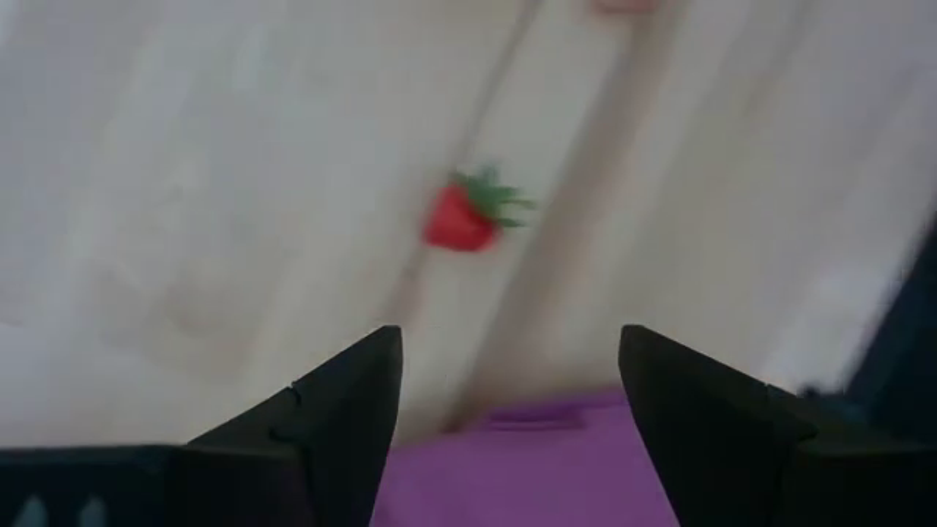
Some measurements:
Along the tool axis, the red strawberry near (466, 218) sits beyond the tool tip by 10.7cm.
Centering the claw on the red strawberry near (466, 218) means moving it 1.3cm to the left and 0.4cm up.
